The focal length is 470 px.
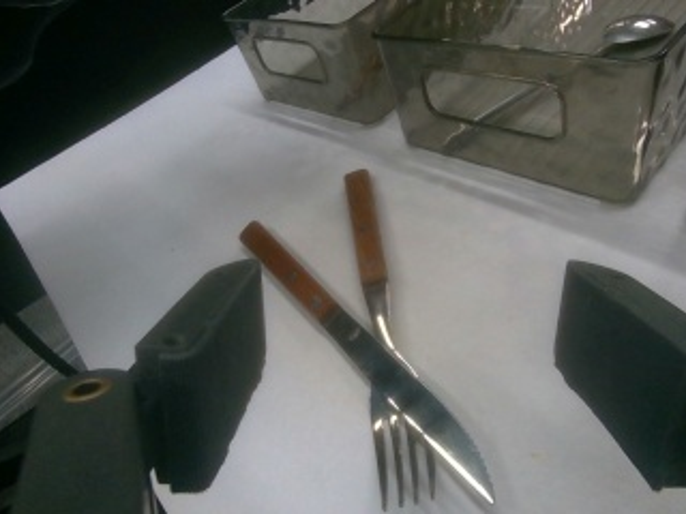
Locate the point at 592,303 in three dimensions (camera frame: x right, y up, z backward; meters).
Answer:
(0.045, -0.008, -0.081)

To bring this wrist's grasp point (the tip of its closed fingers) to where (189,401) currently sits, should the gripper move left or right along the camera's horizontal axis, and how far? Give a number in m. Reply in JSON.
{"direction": "left", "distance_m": 0.037}

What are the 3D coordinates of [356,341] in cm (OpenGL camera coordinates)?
(0.7, -3.8, -21.1)

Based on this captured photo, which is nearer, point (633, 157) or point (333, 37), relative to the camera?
point (633, 157)

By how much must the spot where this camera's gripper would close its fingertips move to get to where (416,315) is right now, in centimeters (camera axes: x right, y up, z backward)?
(2.0, -2.1, -10.7)

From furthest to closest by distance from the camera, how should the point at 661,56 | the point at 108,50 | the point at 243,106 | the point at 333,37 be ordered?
the point at 108,50 > the point at 243,106 > the point at 333,37 > the point at 661,56

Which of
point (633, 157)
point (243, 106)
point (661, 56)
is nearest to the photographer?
point (661, 56)

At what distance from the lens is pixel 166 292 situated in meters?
0.291

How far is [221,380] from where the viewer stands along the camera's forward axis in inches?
3.02

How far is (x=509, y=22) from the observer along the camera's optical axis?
34.6cm

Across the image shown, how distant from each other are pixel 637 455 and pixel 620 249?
0.159 meters

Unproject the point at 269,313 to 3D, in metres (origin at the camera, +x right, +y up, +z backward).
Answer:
(-0.039, -0.030, -0.251)

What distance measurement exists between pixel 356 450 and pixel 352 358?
3.9cm

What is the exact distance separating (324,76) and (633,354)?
309mm

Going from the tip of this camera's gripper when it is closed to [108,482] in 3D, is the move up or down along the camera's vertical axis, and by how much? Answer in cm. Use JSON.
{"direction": "down", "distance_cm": 1.7}

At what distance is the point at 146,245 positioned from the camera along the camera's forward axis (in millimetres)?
333

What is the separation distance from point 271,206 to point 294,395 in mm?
144

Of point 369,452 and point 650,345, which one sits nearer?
point 650,345

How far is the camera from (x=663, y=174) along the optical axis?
0.737 ft

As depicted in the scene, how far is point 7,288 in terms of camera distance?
1.174 m

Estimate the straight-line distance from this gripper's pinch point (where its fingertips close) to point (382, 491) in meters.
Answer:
0.098

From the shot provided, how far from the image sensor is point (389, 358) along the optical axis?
0.201 metres

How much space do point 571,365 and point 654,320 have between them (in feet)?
0.078

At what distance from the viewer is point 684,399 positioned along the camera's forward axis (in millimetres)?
62

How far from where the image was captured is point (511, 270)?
0.218 m

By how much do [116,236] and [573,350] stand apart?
34.1cm

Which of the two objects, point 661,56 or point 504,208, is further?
point 504,208
